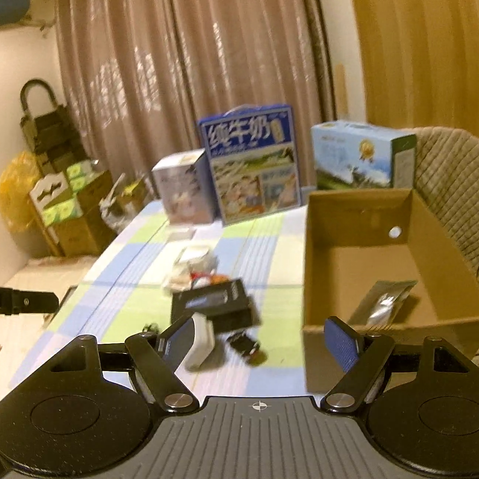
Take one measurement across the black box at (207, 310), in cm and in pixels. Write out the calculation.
True span ≈ 12.8 cm
Edge pixels: (171, 319), (251, 301)
Span in pixels = √((251 - 171)² + (319 - 301)²) = 82 px
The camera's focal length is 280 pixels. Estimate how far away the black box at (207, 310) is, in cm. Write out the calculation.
Distance from the camera = focal length · true span / span in pixels = 280 · 12.8 / 82 = 43.7 cm
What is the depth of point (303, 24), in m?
1.075
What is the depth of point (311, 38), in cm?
113.1
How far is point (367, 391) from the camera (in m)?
0.060
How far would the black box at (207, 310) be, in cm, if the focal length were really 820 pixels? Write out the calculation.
Distance from the camera = focal length · true span / span in pixels = 820 · 12.8 / 82 = 128.0 cm
